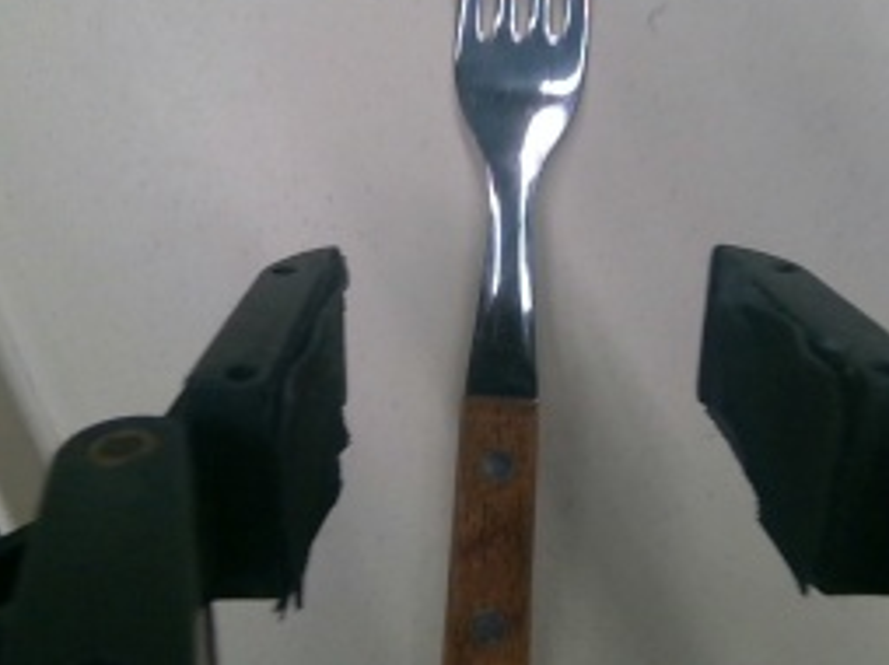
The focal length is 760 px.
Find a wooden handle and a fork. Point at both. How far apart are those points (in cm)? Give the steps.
Wooden handle: pixel (488, 642), depth ≈ 10.8 cm
Fork: pixel (523, 54), depth ≈ 14.0 cm
Offset across the image ≈ 9.3 cm
Depth offset = 14.0 - 10.8 = 3.2 cm
Distance = √(offset across the image² + depth offset²) = √(9.3² + 3.2²) = 9.8 cm
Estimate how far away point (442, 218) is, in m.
0.141
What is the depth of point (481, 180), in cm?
14.1
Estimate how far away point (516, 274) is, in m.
0.136
